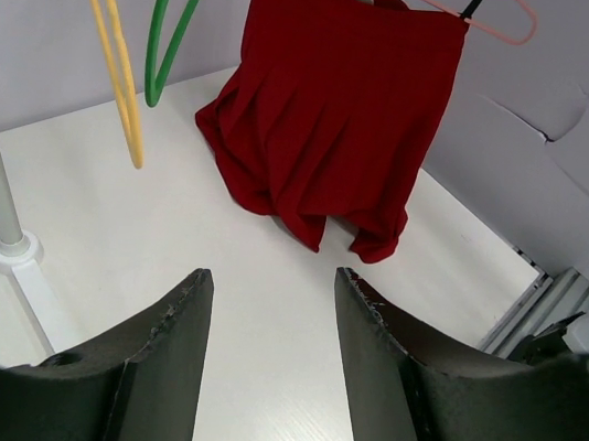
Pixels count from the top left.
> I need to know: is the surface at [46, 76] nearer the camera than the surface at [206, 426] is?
nope
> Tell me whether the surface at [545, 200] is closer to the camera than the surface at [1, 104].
nope
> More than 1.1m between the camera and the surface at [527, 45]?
nope
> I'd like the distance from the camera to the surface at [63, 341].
Somewhere near 0.481m.
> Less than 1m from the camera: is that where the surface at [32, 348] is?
yep
